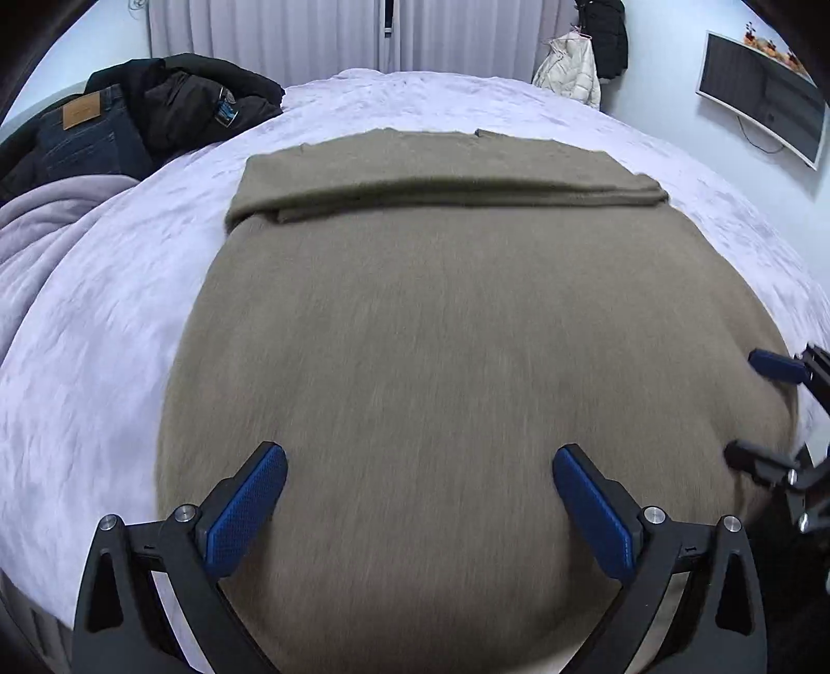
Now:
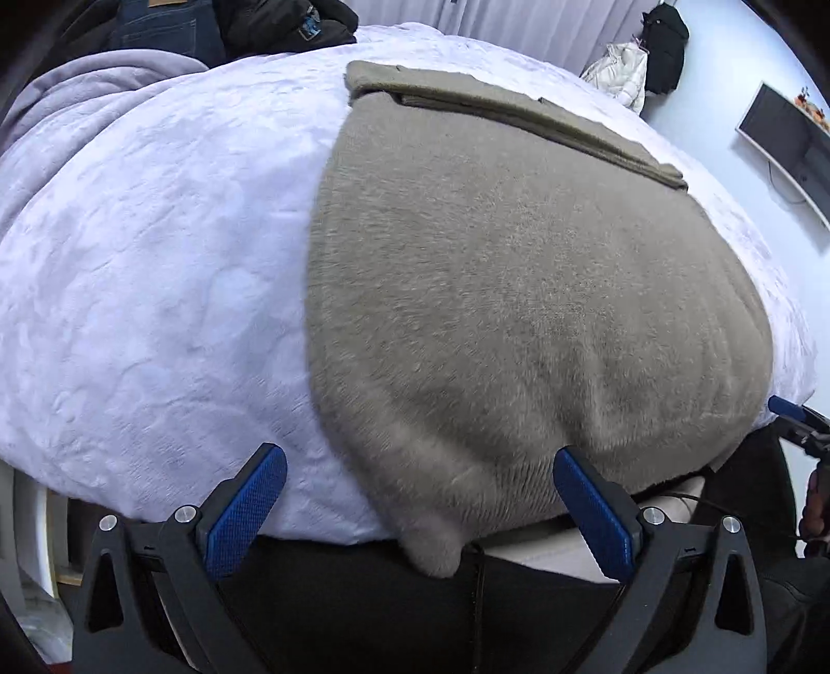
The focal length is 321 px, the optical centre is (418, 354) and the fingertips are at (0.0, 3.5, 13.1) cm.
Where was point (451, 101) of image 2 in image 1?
[335, 200]
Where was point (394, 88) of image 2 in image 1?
[267, 205]
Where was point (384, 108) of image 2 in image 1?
[252, 242]
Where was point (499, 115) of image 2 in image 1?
[400, 197]
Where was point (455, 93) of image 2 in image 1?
[336, 188]
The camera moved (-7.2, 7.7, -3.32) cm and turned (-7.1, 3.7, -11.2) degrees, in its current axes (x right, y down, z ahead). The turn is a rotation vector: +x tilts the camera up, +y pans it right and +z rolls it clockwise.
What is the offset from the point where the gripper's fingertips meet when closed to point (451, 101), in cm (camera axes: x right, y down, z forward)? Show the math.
In image 1: (335, 200)
Lens distortion: too large to triangulate
Depth by eye ≈ 21.0 cm
Right of the camera ≈ 2.8 cm
Down from the camera ≈ -21.5 cm
Offset = (right, down, depth) − fingertips = (2.8, -21.5, 21.0) − (0.0, 3.5, 13.1) = (2.8, -25.0, 7.9) cm
Would closing now pinch that exact spot? no
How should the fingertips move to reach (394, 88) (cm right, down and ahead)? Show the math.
In image 1: (267, 205)
Lens distortion: too large to triangulate
Depth by eye ≈ 20.0 cm
Right of the camera ≈ -2.0 cm
Down from the camera ≈ -22.3 cm
Offset = (right, down, depth) − fingertips = (-2.0, -22.3, 20.0) − (0.0, 3.5, 13.1) = (-2.0, -25.8, 6.9) cm
Would closing now pinch that exact spot? no
